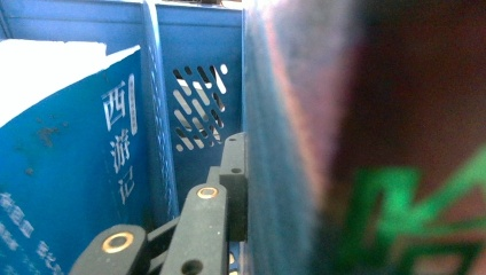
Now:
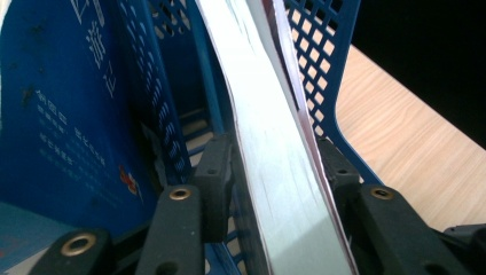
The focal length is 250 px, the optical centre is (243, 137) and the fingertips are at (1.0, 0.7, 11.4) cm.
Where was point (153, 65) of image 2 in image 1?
[167, 173]
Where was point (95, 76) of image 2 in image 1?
[108, 180]
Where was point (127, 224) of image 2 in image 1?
out of view
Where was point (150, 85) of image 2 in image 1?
[167, 195]
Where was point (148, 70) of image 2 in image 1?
[166, 179]
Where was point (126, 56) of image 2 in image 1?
[153, 164]
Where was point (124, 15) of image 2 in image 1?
[157, 126]
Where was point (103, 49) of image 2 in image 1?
[127, 155]
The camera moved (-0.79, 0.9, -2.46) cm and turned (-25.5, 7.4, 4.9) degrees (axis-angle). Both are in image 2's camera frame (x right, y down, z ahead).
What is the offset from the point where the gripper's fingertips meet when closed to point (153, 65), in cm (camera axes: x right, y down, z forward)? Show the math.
Match in image 1: (167, 173)
Lens distortion: small
Corrected for the turn = (167, 173) rotated by (25.5, -7.4, -4.9) degrees = (125, 67)
Shift in x = 125 − 153 = -28 px
Pixels from centre = 125 − 243 = -118 px
Depth = (focal length × move right − pixels from centre × move ahead) / shift = (250 × (-0.79) − (-118) × (-2.46)) / (-28) = (-197.5 − 290.28) / (-28) = -487.78 / (-28) = 17.4 cm
Right of the camera = (x − centre x) × depth / focal length = (153 − 243) × 17.4 / 250 = -6.3 cm
Down from the camera = (y − centre y) × depth / focal length = (65 − 137) × 17.4 / 250 = -5.0 cm
From the fingertips = (right, down, depth) − fingertips = (-6.3, -5.0, 17.4) − (1.0, 0.7, 11.4) = (-7.3, -5.7, 6.0) cm
Between the fingers? no
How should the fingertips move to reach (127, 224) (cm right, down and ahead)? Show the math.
Match in image 1: out of view, so can't triangulate
Estimated depth ≈ 12.8 cm
Right of the camera = (x − centre x) × depth / focal length = (127 − 243) × 12.8 / 250 = -5.9 cm
Down from the camera = (y − centre y) × depth / focal length = (224 − 137) × 12.8 / 250 = 4.5 cm
From the fingertips = (right, down, depth) − fingertips = (-5.9, 4.5, 12.8) − (1.0, 0.7, 11.4) = (-6.9, 3.8, 1.4) cm
Between the fingers? no
